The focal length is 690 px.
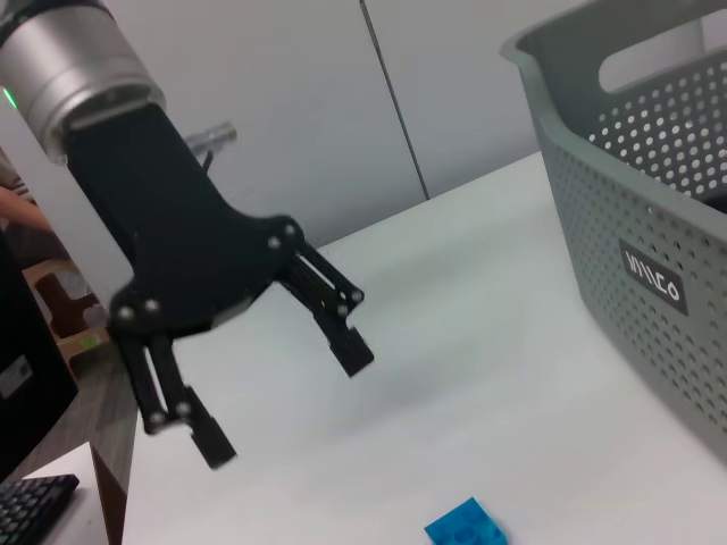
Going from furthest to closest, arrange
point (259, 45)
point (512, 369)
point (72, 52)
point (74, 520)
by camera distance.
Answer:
point (74, 520) > point (259, 45) > point (512, 369) > point (72, 52)

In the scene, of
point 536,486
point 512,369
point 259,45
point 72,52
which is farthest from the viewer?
point 259,45

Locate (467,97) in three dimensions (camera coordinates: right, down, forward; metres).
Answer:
(0.107, -0.198, 0.762)

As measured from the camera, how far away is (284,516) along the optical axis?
429 mm

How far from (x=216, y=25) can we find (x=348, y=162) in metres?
0.20

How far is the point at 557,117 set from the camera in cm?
37.9

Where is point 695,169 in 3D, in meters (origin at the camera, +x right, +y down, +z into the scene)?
(0.237, -0.078, 0.507)

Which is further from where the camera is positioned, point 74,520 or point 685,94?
point 74,520

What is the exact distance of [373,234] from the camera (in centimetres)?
73.4

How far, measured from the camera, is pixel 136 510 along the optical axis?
487mm

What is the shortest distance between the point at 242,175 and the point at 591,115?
1.334 feet

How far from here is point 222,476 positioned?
483 millimetres

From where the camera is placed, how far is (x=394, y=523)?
1.287 feet

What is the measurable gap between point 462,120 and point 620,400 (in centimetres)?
44.2

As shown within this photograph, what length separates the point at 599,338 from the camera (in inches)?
18.21

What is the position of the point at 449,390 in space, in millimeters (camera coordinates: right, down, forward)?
(54, 78, 473)

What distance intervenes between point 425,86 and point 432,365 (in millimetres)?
366

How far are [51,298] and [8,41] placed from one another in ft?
7.57

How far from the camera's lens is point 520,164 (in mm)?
755

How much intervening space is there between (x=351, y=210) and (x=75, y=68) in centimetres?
49.1

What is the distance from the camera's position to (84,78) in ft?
1.05

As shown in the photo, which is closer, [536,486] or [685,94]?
[536,486]

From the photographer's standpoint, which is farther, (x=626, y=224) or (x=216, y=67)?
(x=216, y=67)
